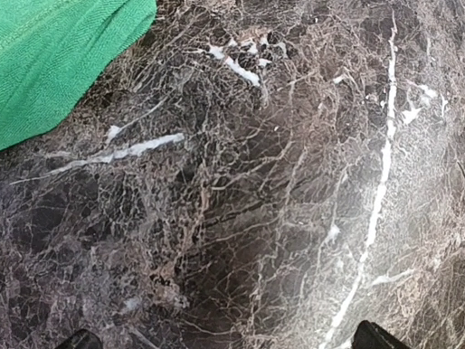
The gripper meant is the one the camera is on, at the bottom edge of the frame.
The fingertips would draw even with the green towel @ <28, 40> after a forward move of 9 centimeters.
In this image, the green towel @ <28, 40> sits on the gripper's left.
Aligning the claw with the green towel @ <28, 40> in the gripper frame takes 11 centimeters to the left and 10 centimeters up.
